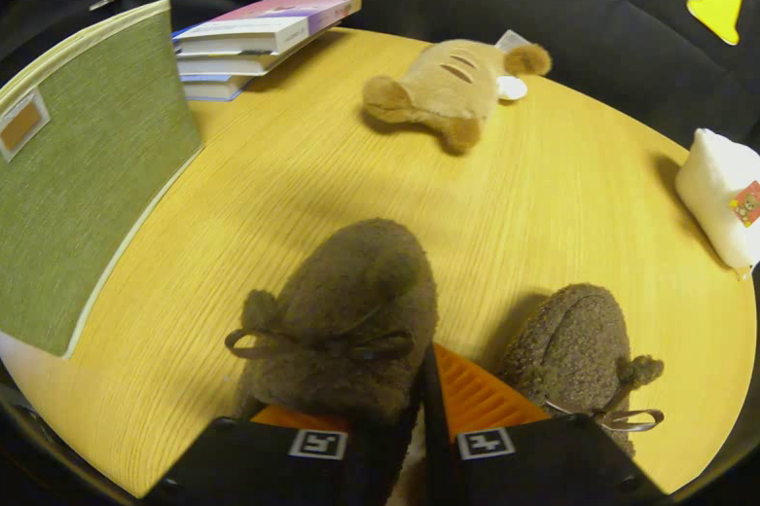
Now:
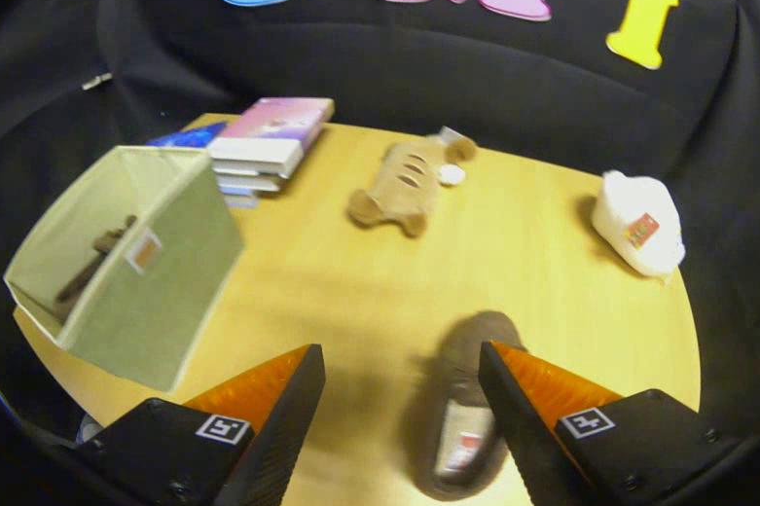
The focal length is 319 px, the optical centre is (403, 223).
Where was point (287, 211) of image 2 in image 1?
[274, 106]
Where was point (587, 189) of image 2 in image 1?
[661, 148]
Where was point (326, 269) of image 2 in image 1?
[310, 185]
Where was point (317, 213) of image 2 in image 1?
[317, 110]
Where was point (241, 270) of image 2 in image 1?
[186, 179]
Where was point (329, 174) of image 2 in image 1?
[342, 70]
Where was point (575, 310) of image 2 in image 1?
[666, 296]
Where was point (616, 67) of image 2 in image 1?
[695, 31]
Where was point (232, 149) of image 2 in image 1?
[214, 28]
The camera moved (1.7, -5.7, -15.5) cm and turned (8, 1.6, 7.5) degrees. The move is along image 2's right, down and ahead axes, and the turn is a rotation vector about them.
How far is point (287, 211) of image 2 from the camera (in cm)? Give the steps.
Match in image 1: (274, 106)
Lens distortion: too large to triangulate
Depth ≈ 46.8 cm
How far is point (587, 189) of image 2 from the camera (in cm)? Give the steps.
Match in image 1: (661, 148)
Lens distortion: too large to triangulate
Depth ≈ 56.3 cm
